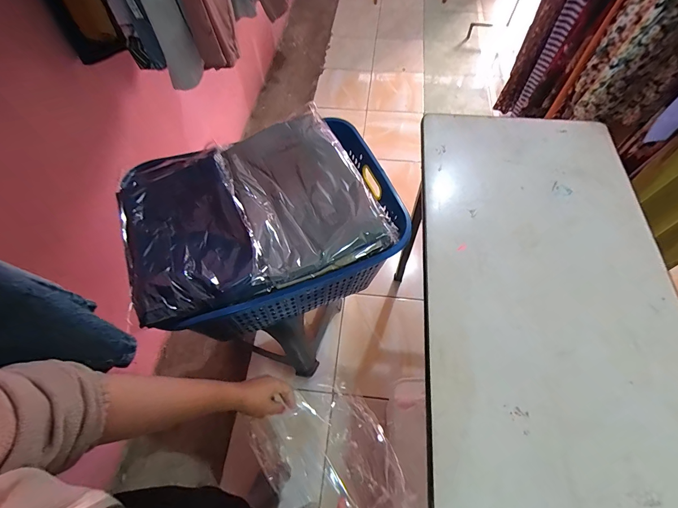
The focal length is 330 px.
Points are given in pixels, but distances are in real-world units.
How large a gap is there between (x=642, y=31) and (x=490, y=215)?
1.910ft

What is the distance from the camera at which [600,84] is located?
0.867 m

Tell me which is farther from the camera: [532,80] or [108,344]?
[532,80]

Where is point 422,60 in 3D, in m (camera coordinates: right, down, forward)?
(0.522, -1.215, 2.053)

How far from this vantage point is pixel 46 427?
29.1cm

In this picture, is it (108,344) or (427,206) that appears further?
(427,206)

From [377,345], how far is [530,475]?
82.4cm

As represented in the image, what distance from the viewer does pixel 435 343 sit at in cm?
56.6

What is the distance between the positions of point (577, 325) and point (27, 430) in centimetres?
73.8

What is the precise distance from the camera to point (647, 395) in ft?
1.652

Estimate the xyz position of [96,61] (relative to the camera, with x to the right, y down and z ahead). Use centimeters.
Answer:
(-57.6, -45.9, 78.0)

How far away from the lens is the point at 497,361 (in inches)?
21.83

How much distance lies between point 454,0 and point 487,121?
201.3 centimetres

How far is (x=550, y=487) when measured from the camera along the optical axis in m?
0.461

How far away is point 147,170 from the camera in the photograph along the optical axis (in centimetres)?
71.0

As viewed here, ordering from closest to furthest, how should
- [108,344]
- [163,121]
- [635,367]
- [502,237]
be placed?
[108,344]
[635,367]
[502,237]
[163,121]

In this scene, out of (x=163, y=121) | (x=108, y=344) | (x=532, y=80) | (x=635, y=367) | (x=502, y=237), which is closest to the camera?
(x=108, y=344)

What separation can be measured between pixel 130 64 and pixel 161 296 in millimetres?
661

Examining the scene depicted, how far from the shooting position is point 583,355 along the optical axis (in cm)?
54.6

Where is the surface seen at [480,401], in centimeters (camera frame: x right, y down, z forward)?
(22.5, 23.4, 52.2)

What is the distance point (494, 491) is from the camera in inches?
18.45

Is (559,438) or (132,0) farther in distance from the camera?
(132,0)

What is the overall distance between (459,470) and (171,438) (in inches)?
39.98
